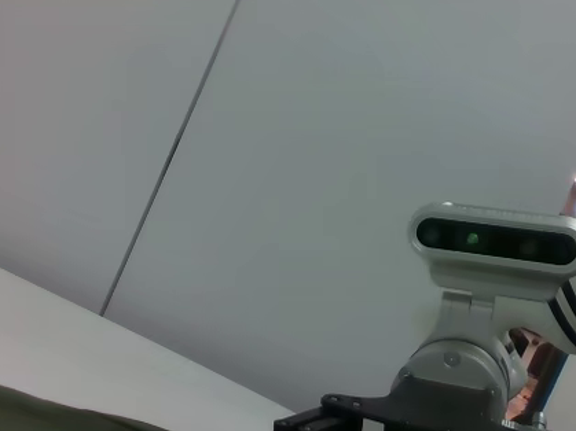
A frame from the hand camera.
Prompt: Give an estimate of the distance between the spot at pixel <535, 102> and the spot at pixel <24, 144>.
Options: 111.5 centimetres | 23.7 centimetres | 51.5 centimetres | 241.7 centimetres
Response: 51.5 centimetres

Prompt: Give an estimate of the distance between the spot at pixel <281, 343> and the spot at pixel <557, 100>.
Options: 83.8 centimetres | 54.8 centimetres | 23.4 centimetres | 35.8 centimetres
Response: 35.8 centimetres

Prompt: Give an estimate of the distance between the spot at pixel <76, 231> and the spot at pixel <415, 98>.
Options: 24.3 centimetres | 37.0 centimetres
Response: 37.0 centimetres

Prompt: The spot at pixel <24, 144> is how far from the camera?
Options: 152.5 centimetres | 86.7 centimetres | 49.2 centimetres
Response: 86.7 centimetres

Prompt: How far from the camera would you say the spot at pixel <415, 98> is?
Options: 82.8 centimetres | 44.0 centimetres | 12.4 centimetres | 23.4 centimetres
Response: 82.8 centimetres

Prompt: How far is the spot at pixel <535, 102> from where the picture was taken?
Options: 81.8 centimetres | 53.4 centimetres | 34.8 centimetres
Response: 81.8 centimetres

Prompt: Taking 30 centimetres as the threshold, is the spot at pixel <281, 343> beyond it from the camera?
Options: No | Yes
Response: Yes

